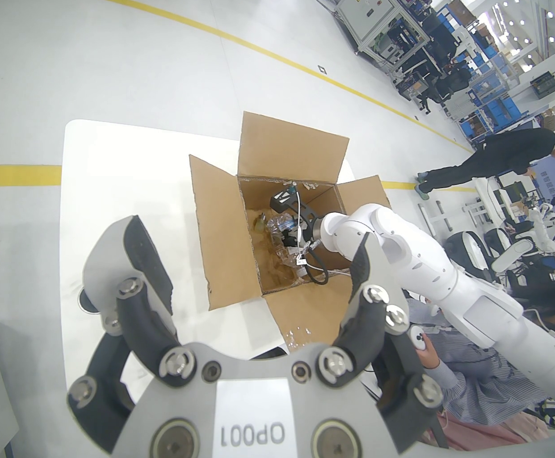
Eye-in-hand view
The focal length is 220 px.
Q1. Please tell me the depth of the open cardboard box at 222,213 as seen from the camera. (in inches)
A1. 13.1

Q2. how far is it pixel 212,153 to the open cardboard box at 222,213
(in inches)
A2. 13.2

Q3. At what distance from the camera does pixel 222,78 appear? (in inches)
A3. 63.2

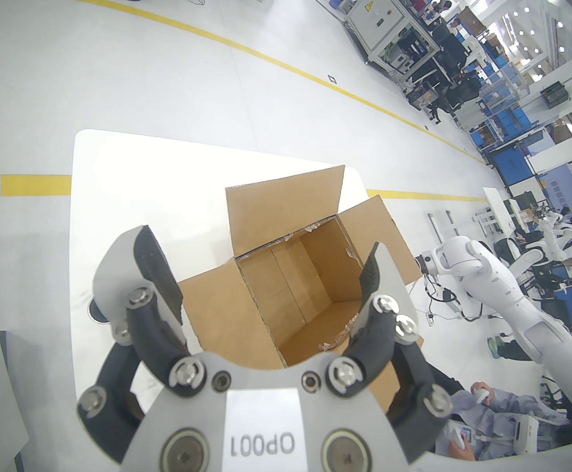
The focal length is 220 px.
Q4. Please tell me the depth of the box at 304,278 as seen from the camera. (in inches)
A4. 23.8

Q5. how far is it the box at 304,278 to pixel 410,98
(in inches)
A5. 231.6

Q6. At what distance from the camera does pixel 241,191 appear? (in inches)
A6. 13.4

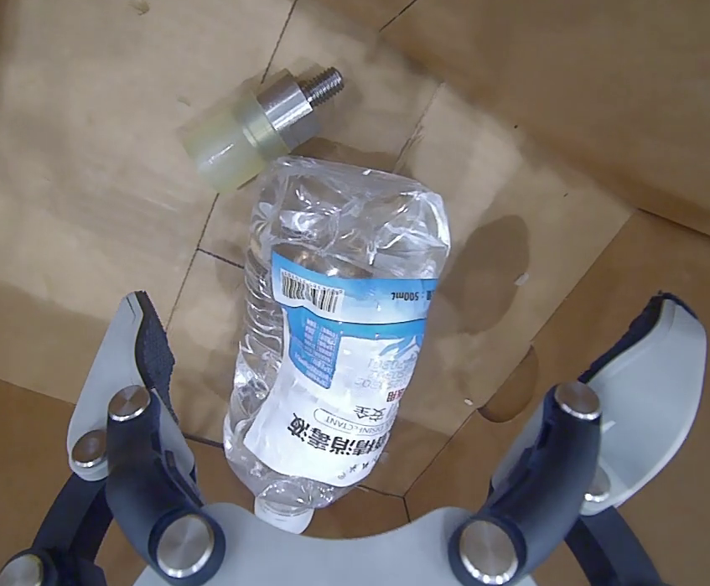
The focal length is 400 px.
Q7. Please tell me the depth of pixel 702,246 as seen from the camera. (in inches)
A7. 6.2

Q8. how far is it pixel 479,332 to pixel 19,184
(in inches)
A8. 8.7

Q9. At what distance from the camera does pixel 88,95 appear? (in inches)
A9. 5.6

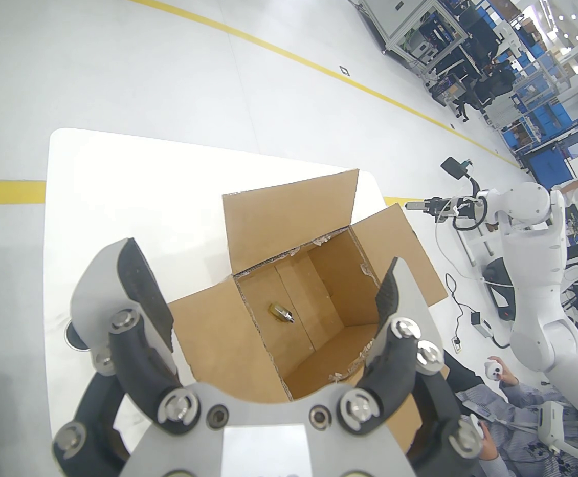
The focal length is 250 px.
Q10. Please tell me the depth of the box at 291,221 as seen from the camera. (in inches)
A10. 16.0

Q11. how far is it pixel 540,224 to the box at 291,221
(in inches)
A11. 20.6

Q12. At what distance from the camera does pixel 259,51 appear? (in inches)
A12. 81.6

